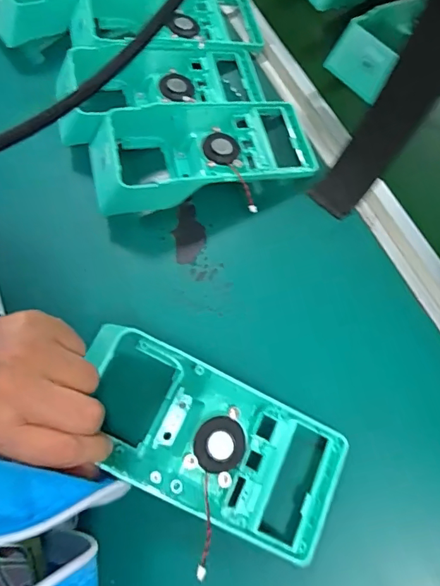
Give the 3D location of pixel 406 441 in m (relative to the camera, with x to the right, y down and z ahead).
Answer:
(0.132, 0.102, 0.325)

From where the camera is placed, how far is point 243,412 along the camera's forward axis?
32.0 centimetres

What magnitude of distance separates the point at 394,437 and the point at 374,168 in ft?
0.683

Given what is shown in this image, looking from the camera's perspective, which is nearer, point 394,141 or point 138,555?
point 394,141

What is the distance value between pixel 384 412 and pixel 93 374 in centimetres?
20.5

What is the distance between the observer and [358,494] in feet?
1.050

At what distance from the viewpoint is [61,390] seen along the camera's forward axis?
26.2 centimetres

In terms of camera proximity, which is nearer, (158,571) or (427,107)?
(427,107)

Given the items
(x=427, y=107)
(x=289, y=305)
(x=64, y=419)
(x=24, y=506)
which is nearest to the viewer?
(x=427, y=107)

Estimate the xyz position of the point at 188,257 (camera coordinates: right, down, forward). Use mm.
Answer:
(-26, -32, 373)

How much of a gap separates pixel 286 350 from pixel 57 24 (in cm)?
39.4

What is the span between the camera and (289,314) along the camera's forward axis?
1.172 ft

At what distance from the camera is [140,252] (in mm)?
379

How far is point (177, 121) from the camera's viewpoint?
1.258 ft

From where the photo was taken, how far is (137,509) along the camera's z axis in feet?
1.011

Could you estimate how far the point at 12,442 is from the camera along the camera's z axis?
24.6cm

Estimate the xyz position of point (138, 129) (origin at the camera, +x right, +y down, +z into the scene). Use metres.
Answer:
(-0.074, -0.149, 0.389)

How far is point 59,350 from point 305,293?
188 millimetres

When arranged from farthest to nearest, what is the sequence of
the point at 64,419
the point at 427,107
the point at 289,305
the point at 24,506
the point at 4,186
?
the point at 4,186 > the point at 289,305 > the point at 64,419 > the point at 24,506 > the point at 427,107

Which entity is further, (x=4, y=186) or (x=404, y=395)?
(x=4, y=186)

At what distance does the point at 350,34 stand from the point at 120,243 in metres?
0.286

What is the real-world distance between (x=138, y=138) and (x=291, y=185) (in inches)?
5.74

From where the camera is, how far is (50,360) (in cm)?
26.2
